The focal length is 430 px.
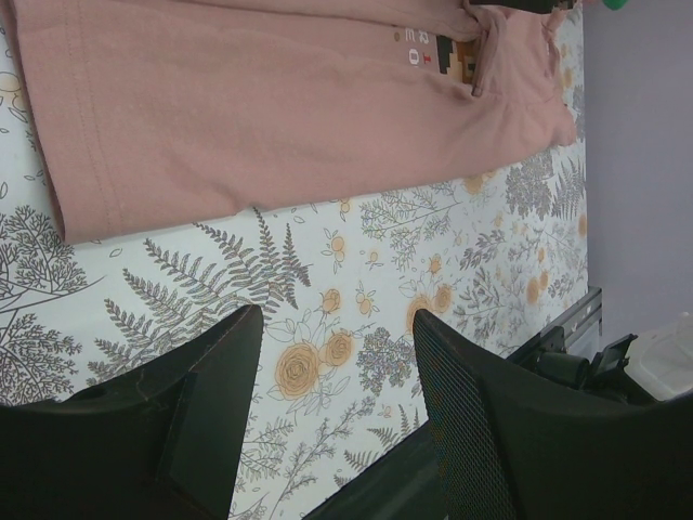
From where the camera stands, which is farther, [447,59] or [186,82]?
[447,59]

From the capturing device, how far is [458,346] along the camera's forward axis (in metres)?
0.103

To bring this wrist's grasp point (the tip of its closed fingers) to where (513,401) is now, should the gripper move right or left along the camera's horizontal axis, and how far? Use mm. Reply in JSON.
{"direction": "right", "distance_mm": 30}

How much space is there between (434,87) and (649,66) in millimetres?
476

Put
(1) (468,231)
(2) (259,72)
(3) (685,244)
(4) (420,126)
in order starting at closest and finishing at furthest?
(2) (259,72) < (4) (420,126) < (1) (468,231) < (3) (685,244)

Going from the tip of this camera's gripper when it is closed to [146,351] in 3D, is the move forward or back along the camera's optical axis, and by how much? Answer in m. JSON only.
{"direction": "forward", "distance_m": 0.083}

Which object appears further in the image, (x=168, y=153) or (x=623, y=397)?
(x=623, y=397)

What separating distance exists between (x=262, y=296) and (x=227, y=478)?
0.587ft

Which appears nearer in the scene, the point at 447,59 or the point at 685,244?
the point at 447,59

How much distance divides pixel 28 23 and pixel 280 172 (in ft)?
0.471

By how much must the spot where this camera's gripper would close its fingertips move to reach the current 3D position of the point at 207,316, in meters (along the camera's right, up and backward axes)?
(-0.078, -0.014, -0.107)

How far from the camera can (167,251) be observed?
238mm

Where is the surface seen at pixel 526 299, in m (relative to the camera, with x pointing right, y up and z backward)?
(0.254, -0.048, -0.568)

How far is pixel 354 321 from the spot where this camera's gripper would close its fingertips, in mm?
197

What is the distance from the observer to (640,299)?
739 mm

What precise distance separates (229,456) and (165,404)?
0.155 ft

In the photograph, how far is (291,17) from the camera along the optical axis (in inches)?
11.24

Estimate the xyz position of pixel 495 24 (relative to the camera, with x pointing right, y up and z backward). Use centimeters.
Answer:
(16.1, 24.5, -42.9)

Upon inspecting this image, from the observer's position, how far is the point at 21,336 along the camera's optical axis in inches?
7.62

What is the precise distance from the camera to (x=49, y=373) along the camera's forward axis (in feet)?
0.663

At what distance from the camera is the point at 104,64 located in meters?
0.210

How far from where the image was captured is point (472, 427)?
0.269 ft

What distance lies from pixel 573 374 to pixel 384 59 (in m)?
0.446

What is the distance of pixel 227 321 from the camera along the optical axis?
0.412 ft

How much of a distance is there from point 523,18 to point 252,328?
0.545 m

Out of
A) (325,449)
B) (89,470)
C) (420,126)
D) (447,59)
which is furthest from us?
(447,59)

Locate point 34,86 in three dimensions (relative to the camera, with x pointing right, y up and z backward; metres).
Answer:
(-0.137, 0.080, -0.189)
